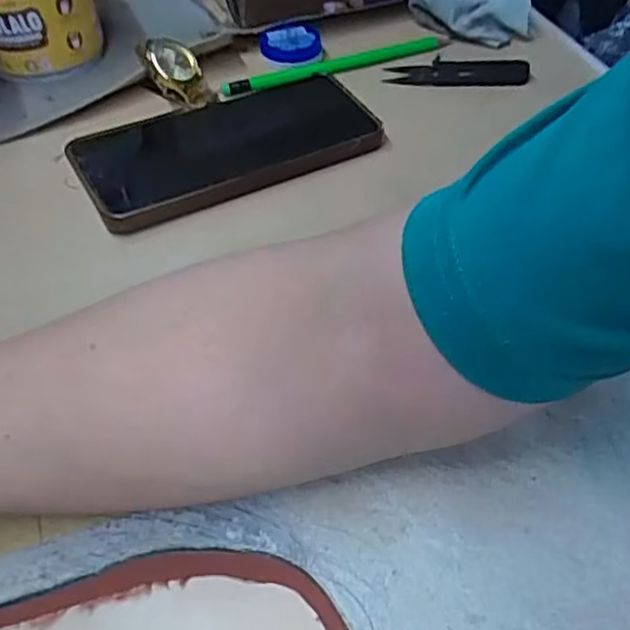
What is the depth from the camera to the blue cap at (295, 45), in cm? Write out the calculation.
Edges: (260, 49), (321, 41)
Physical span across the line of sight: about 4.3 cm
Span in pixels = sqrt((321 - 260)^2 + (49 - 41)^2) = 62 px
Focal length: about 650 px
Distance from the camera = focal length * physical span / span in pixels = 650 * 4.3 / 62 = 45.1 cm
